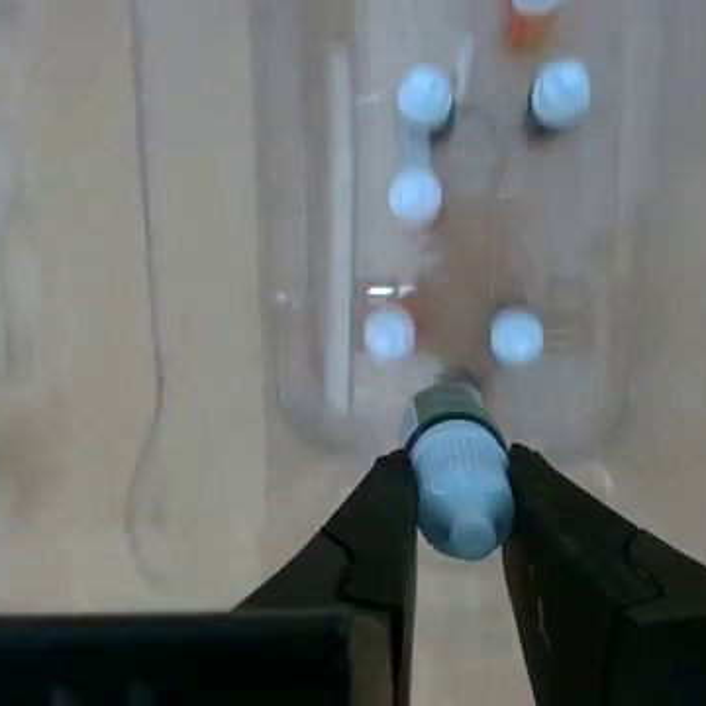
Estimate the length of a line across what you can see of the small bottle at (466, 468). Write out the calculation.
True span ~ 1.4 cm
Opposite edges: (418, 478), (507, 461)
Span in pixels = sqrt((507 - 418)**2 + (478 - 461)**2) = 91 px
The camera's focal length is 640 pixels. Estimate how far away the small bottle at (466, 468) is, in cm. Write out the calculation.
Distance from the camera = focal length * true span / span in pixels = 640 * 1.4 / 91 = 9.8 cm
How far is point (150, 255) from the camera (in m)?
0.256
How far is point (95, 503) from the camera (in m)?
0.281
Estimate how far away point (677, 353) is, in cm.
23.8
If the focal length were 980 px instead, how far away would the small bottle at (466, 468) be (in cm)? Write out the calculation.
Distance from the camera = focal length * true span / span in pixels = 980 * 1.4 / 91 = 15.1 cm
